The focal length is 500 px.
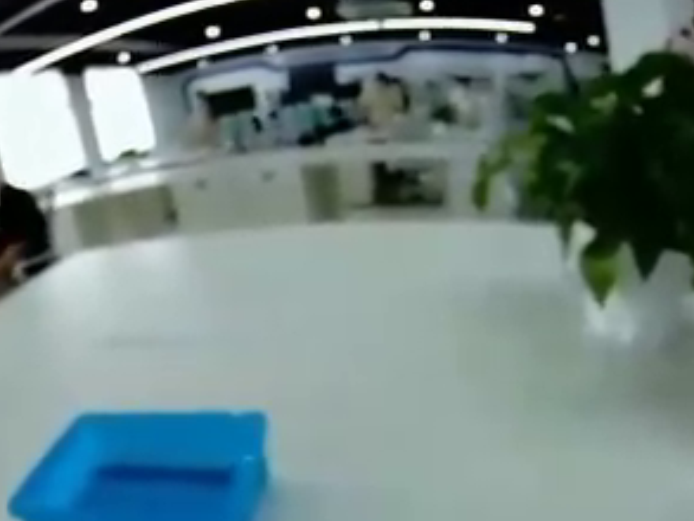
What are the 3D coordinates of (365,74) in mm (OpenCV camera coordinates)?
(293, -2118, 5439)

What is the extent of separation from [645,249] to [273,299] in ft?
1.626

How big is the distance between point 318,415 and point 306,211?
7.661 ft

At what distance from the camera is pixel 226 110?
197.05 inches

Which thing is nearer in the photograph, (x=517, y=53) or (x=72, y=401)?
(x=72, y=401)

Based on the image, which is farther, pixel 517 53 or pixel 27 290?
pixel 517 53

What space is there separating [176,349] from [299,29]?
5.582 metres

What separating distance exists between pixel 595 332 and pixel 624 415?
17.5cm

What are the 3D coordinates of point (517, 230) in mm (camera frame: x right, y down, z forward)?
(359, -80, 1031)

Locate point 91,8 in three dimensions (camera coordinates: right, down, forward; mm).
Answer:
(-2013, -2447, 3719)

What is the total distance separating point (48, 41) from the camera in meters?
3.986

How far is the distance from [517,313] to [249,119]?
478.9 centimetres

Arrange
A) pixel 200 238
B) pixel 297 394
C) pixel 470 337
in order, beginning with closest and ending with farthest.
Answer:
pixel 297 394, pixel 470 337, pixel 200 238

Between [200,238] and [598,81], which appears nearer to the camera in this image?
[598,81]

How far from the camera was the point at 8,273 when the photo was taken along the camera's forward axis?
177.0cm

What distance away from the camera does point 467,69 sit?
5508mm

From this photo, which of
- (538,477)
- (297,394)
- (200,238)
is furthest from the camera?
(200,238)

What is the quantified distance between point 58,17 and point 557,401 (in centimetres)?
480.0

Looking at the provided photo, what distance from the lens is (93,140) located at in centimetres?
518.3

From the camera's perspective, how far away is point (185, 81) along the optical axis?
5602 mm

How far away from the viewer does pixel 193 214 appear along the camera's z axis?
9.209 feet

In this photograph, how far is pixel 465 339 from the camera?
22.42 inches

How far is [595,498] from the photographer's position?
0.318 metres
